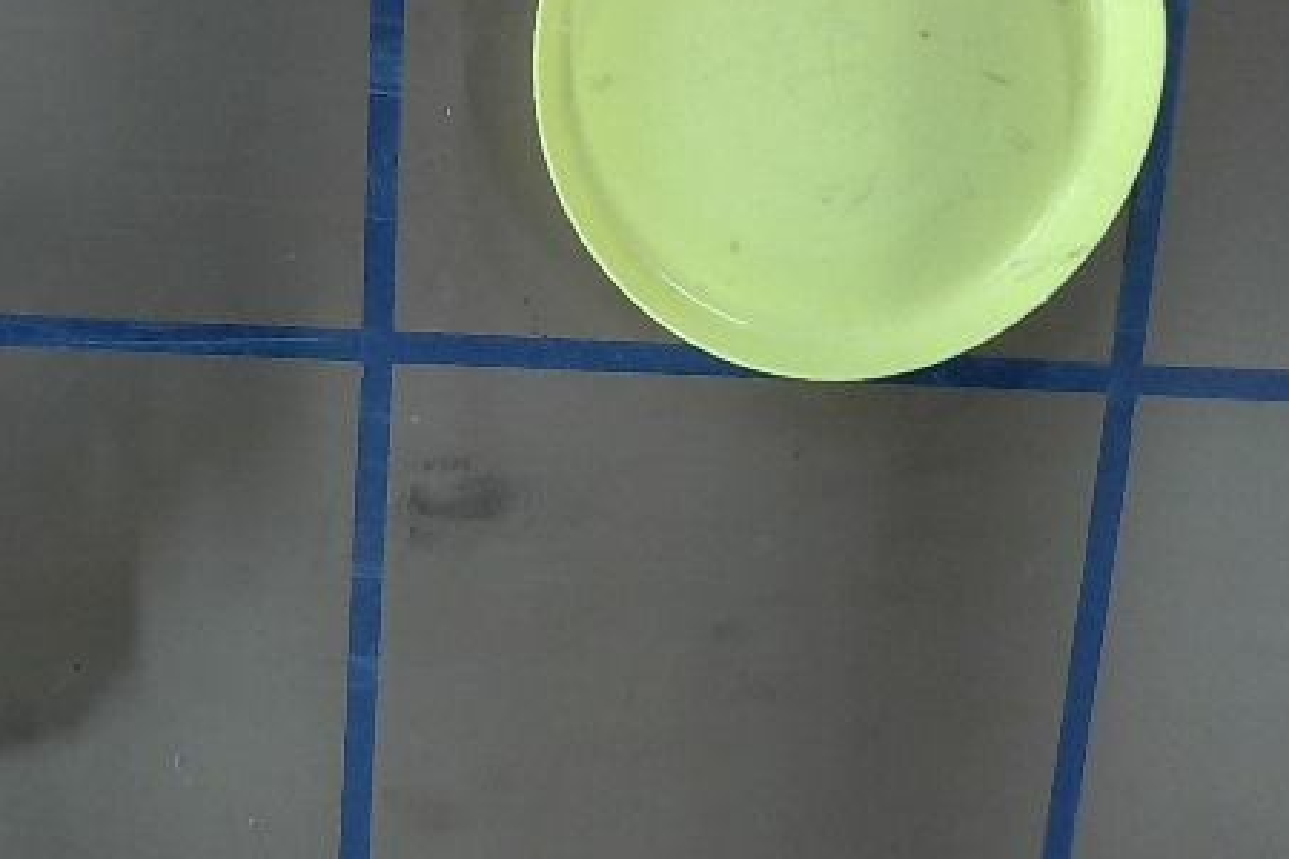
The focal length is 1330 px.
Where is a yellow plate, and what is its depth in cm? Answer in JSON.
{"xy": [846, 52], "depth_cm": 39.9}
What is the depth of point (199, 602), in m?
0.427
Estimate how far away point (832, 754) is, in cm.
44.2
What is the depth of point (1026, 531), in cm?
43.0
